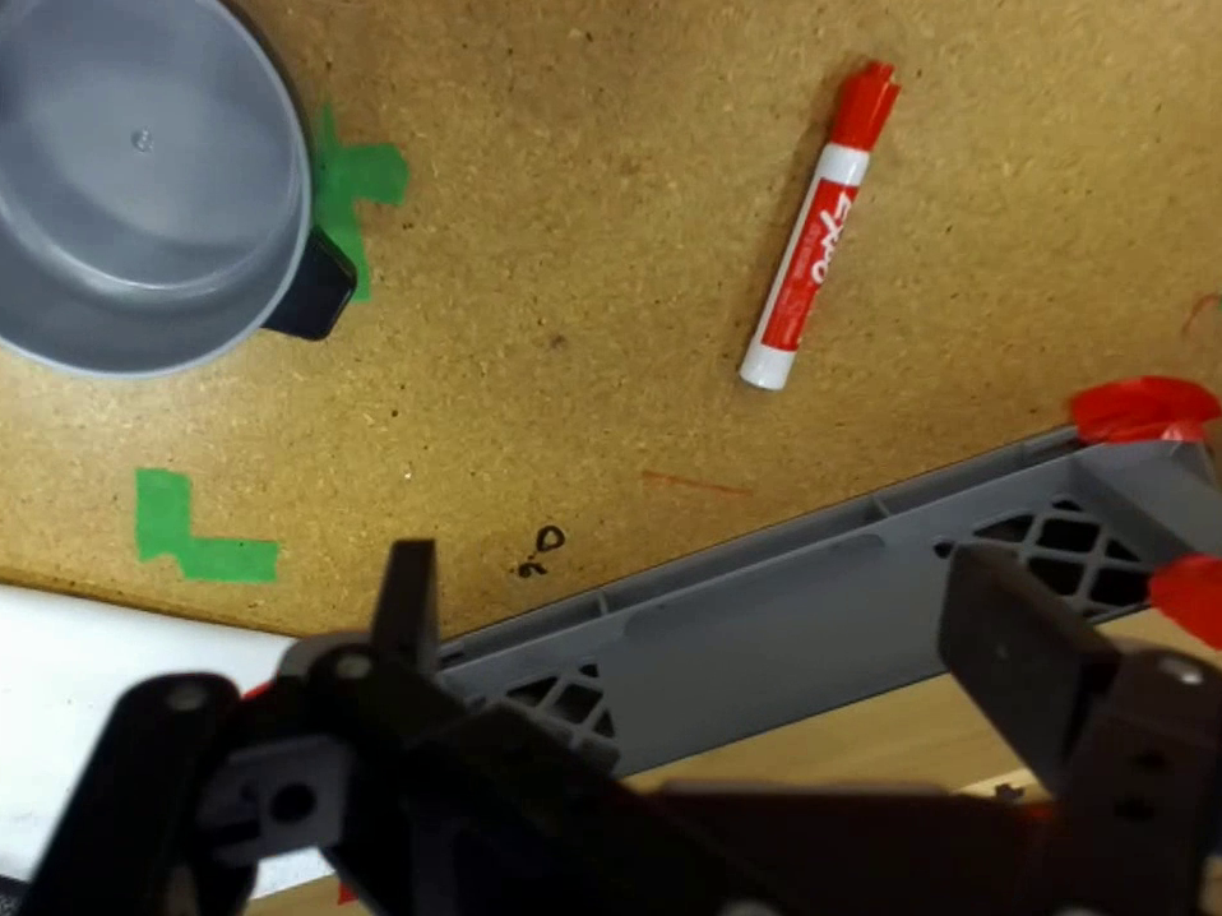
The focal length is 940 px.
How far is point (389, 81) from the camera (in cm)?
31.7
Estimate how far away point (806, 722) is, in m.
0.34
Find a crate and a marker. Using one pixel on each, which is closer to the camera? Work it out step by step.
Crate: pixel (788, 639), depth ≈ 38.5 cm
Marker: pixel (820, 236), depth ≈ 34.0 cm
Depths: 34.0 < 38.5
Answer: marker
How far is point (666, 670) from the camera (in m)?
0.40
